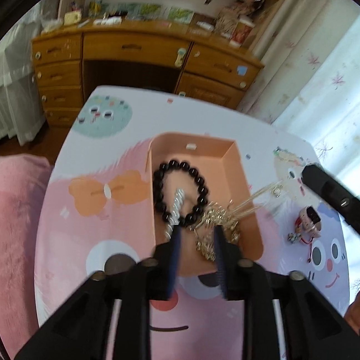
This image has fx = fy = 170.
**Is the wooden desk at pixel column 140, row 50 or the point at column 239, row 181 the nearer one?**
The point at column 239, row 181.

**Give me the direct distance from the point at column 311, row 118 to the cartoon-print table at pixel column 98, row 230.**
66.6 cm.

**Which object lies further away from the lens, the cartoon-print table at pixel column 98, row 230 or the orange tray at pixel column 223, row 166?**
The orange tray.

